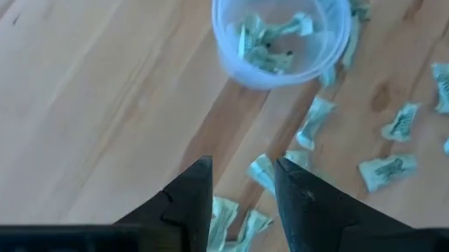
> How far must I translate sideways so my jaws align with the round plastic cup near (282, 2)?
Right 54 mm.
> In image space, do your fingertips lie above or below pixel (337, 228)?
Above.
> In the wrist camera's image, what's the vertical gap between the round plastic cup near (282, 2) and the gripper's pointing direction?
Up 78 mm.
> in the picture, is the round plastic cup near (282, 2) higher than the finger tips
Yes.
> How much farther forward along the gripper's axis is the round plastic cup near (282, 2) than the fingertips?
230 mm.
